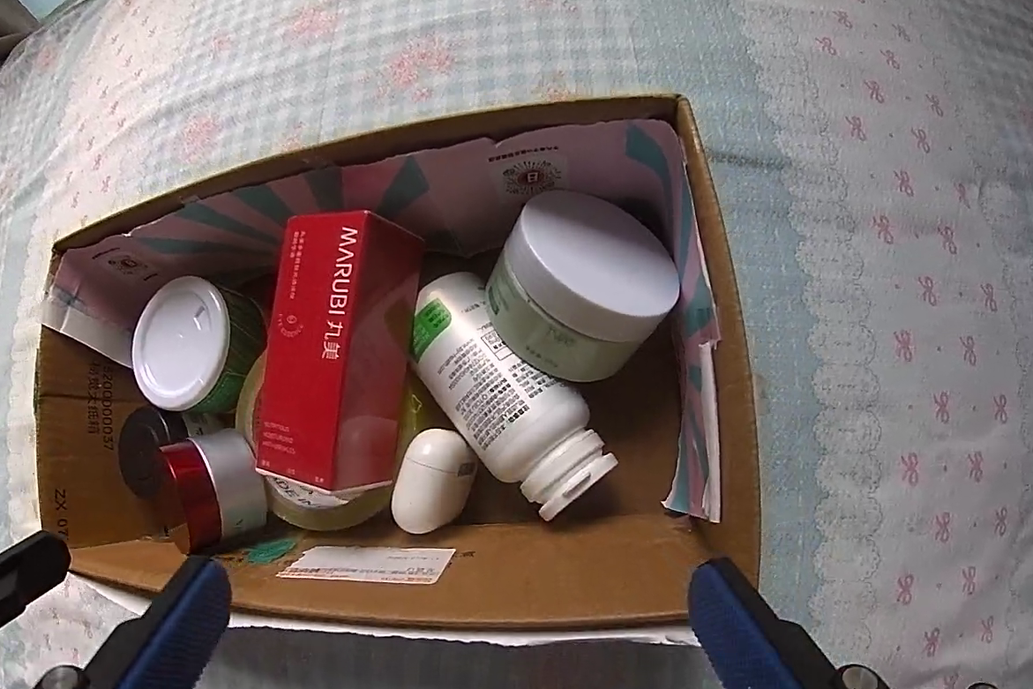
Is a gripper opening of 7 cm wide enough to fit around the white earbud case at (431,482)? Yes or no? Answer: yes
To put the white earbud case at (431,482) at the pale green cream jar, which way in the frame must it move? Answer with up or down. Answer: up
